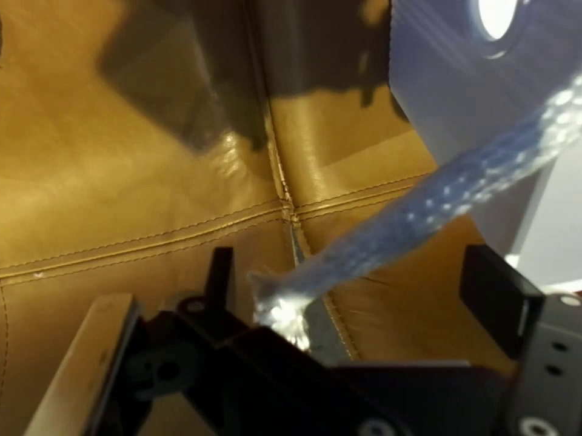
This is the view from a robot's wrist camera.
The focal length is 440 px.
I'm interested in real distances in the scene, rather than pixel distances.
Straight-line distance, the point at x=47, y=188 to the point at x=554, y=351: 11.0 in.
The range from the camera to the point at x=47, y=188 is 10.8 in.
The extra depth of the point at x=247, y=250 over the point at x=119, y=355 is 7.4 in.
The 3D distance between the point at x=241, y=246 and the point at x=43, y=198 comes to 5.1 in.
